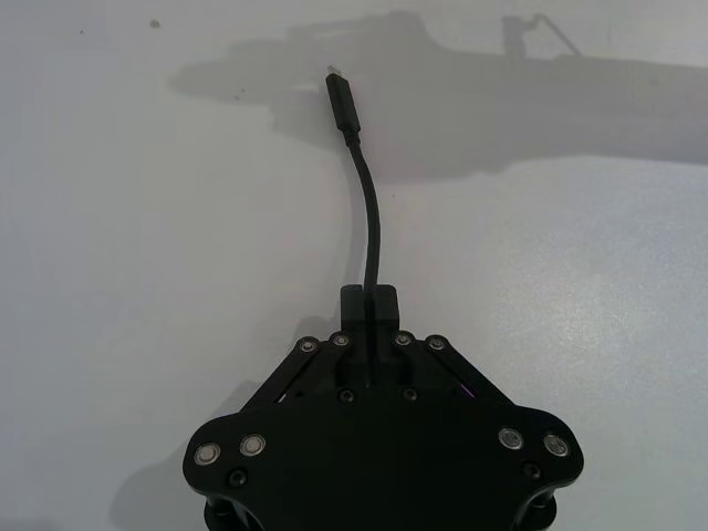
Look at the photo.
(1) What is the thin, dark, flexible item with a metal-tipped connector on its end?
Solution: Cable
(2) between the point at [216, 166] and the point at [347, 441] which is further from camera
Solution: The point at [216, 166]
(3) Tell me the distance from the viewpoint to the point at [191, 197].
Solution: 8.3 inches
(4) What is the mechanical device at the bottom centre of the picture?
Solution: Gripper
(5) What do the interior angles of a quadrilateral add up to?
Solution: 360 degrees
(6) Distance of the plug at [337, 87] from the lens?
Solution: 8.5 inches
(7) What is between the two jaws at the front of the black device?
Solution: A black cable is held between the jaws.
